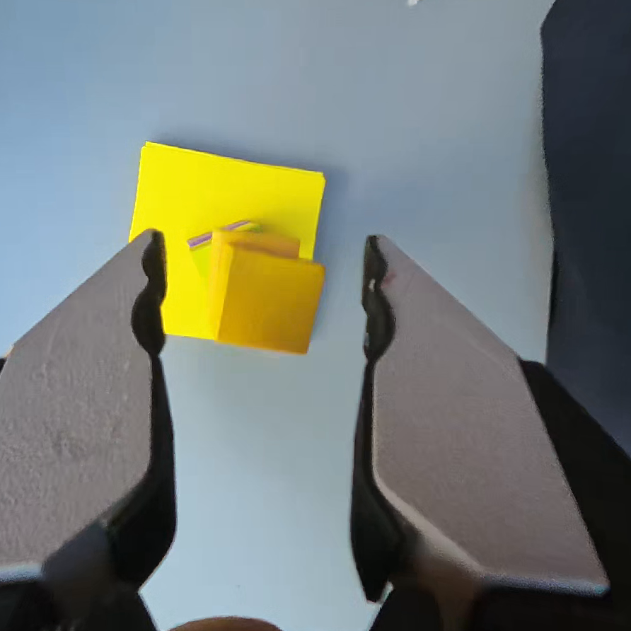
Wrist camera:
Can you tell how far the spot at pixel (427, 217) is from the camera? About 269 millimeters
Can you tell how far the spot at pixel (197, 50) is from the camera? About 238 millimeters
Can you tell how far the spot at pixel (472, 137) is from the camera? About 269 millimeters
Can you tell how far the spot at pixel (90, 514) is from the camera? About 67 millimeters
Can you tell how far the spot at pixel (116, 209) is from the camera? About 239 millimeters
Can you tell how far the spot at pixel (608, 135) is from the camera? About 232 millimeters
